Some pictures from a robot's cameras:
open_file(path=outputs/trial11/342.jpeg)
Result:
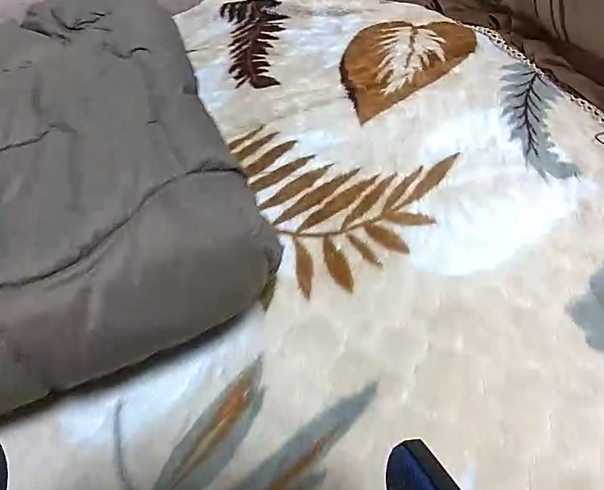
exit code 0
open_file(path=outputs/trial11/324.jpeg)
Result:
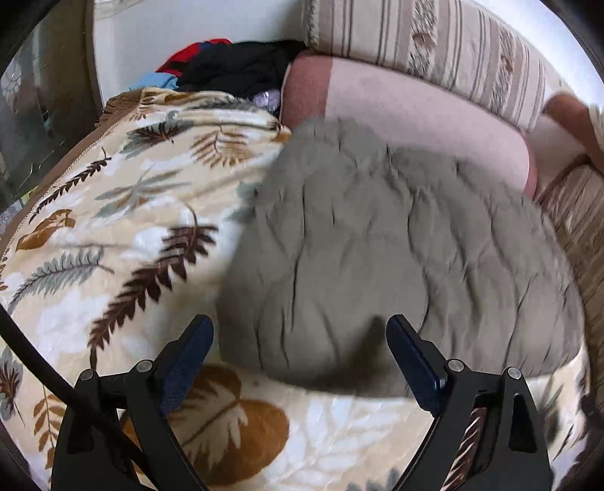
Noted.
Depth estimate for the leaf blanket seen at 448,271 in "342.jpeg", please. I'd say 222 millimetres.
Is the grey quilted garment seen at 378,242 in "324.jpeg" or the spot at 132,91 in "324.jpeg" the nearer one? The grey quilted garment seen at 378,242 in "324.jpeg" sits closer.
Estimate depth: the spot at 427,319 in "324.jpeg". I'd say 126 millimetres.
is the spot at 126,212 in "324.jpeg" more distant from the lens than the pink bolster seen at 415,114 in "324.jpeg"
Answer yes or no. No
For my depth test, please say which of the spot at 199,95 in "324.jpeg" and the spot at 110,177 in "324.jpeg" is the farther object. The spot at 199,95 in "324.jpeg" is farther.
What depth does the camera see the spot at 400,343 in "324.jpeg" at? It's roughly 91 millimetres from the lens.
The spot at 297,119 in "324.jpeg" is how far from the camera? The depth is 461 millimetres.
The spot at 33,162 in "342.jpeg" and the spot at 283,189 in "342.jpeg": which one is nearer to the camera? Should be the spot at 33,162 in "342.jpeg".
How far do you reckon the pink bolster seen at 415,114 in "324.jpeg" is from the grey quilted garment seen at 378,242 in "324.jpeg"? Best guess: 439 millimetres.
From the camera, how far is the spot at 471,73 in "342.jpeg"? It's about 342 millimetres away.
